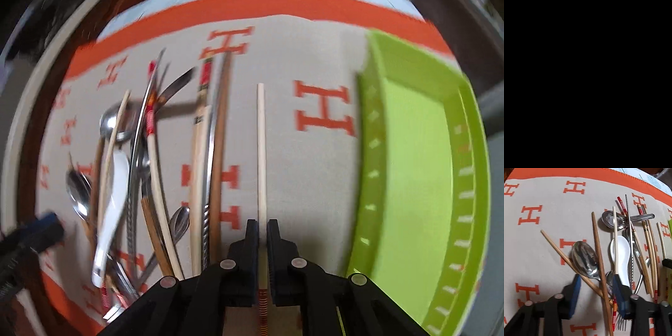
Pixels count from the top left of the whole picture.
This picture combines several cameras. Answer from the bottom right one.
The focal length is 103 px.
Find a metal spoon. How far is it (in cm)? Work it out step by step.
Pixel: (585, 258)
Edge pixels: (576, 269), (596, 256)
Size in the image = sqrt((596 - 576)**2 + (269 - 256)**2) = 24 px
True size ~ 3.8 cm
Distance = focal length * true size / size in the image = 103 * 3.8 / 24 = 16.3 cm
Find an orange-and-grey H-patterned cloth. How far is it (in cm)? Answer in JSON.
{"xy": [532, 193], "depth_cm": 16.9}
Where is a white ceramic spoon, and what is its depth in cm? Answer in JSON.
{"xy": [621, 255], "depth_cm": 18.2}
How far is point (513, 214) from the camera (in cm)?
15.0
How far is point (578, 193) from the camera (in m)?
0.198
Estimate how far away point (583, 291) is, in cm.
15.9
